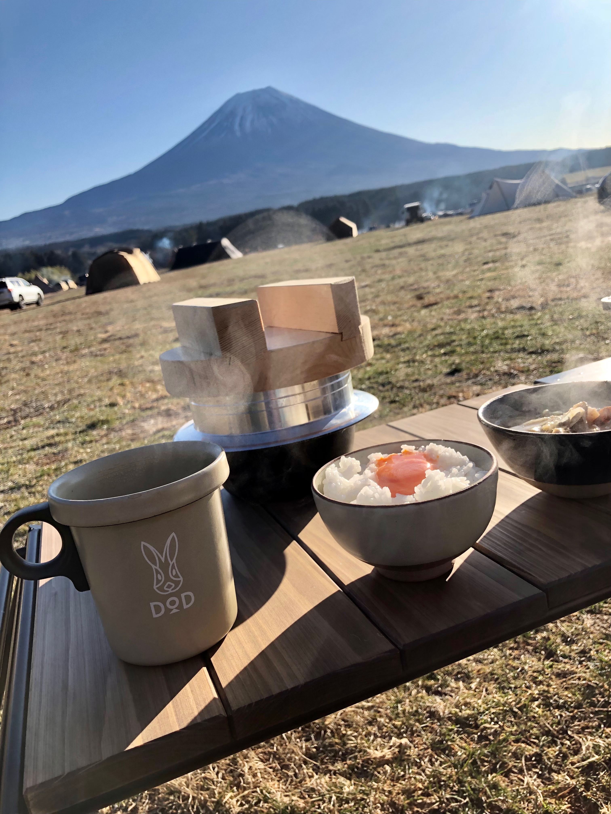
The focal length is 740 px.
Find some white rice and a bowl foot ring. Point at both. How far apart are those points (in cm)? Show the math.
White rice: pixel (375, 494), depth ≈ 47.2 cm
Bowl foot ring: pixel (416, 571), depth ≈ 46.5 cm
Gap in the image plane ≈ 5.4 cm
Depth gap = 47.2 - 46.5 = 0.7 cm
Total distance = sqrt(gap in the image plane^2 + depth gap^2) = sqrt(5.4^2 + 0.7^2) = 5.4 cm
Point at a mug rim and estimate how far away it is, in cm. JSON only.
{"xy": [142, 498], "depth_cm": 40.1}
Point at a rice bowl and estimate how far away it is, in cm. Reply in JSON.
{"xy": [415, 521], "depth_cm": 43.8}
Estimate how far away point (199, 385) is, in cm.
60.6
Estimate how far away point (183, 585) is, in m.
0.42
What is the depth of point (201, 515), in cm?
42.8
